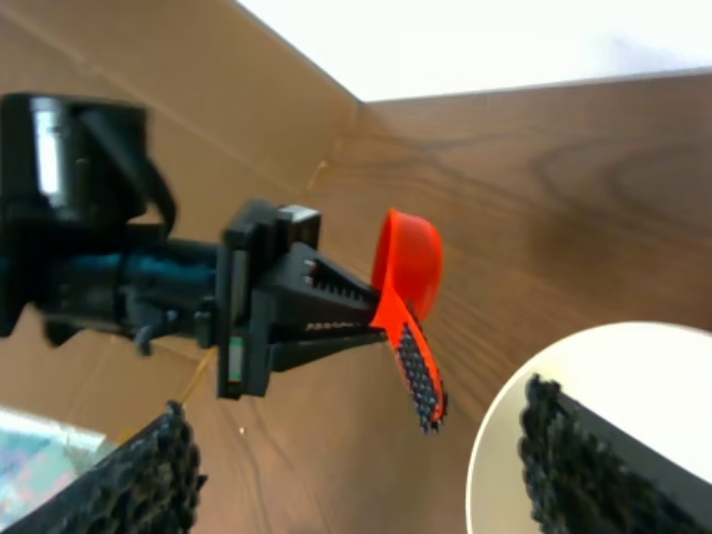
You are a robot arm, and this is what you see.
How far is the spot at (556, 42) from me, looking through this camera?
I'd estimate 462 mm.
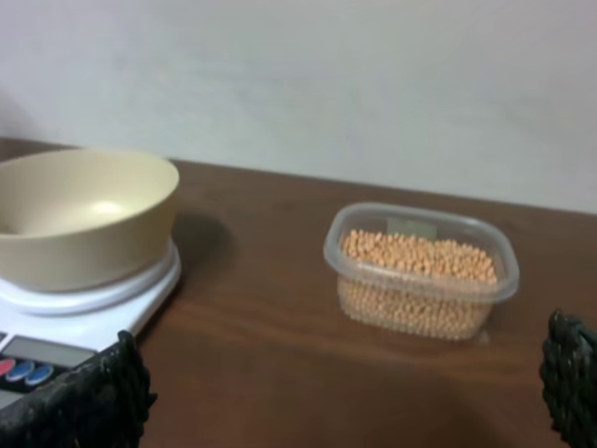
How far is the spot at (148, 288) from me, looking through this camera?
I'd estimate 355 mm.
